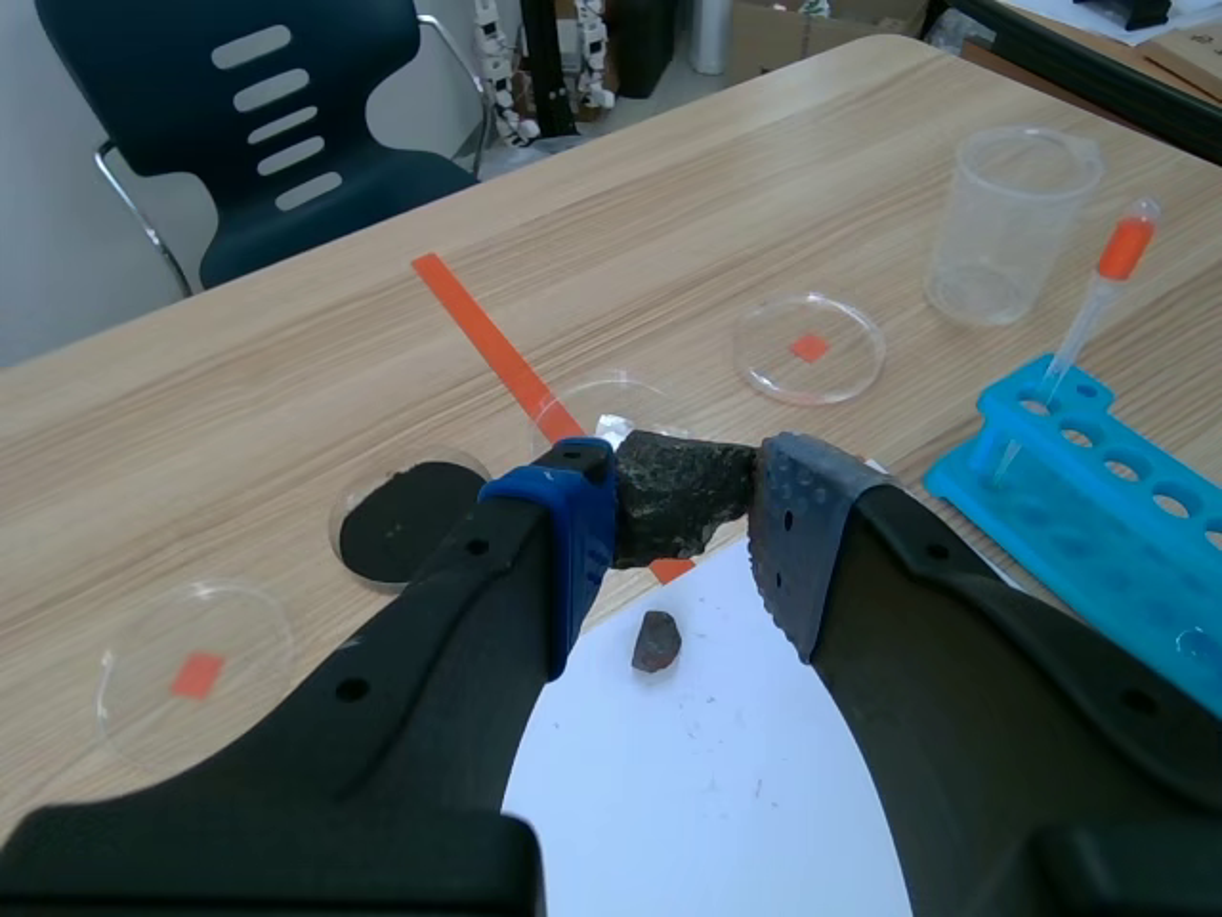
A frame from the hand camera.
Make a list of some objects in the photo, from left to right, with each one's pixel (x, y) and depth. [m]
clear petri dish: [205, 661], 0.356 m
dark blue chair: [262, 102], 1.024 m
clear petri dish: [384, 524], 0.397 m
orange tape strip: [516, 375], 0.464 m
clear petri dish: [611, 405], 0.443 m
small brown stone: [659, 639], 0.329 m
white paper: [728, 780], 0.307 m
clear petri dish: [814, 348], 0.462 m
clear plastic cup: [1018, 195], 0.397 m
blue test tube rack: [1119, 530], 0.352 m
plastic pipette: [1135, 230], 0.277 m

